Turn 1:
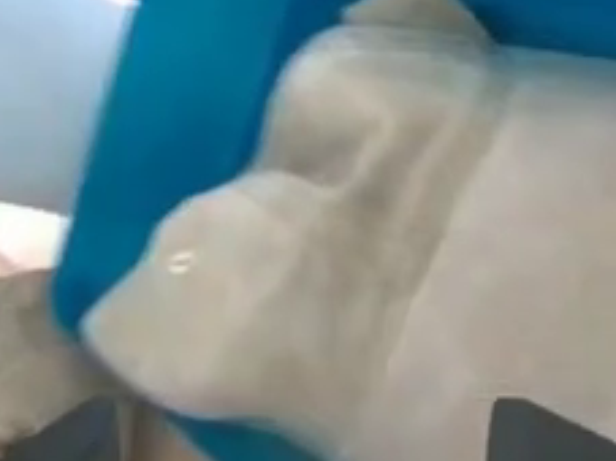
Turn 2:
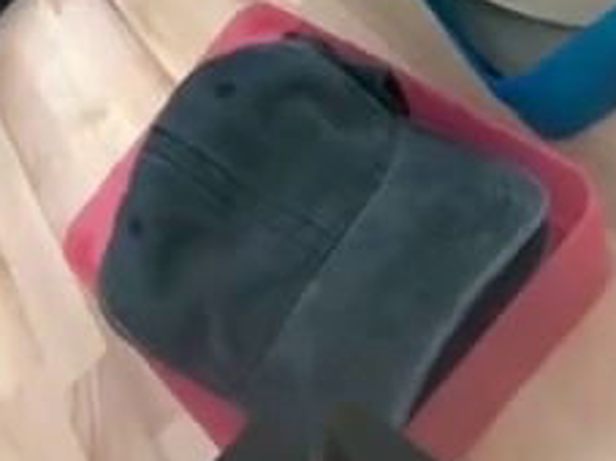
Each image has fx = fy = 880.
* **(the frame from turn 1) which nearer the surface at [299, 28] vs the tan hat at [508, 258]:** The tan hat at [508, 258]
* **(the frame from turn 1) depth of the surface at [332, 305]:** 226 mm
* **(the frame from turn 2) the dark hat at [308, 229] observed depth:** 371 mm
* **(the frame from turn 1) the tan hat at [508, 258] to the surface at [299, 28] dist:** 192 mm
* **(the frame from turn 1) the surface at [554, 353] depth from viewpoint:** 208 mm
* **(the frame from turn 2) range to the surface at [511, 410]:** 393 mm
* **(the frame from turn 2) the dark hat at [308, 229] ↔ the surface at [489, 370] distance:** 94 mm
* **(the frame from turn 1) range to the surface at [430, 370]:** 222 mm
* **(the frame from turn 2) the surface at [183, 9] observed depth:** 651 mm
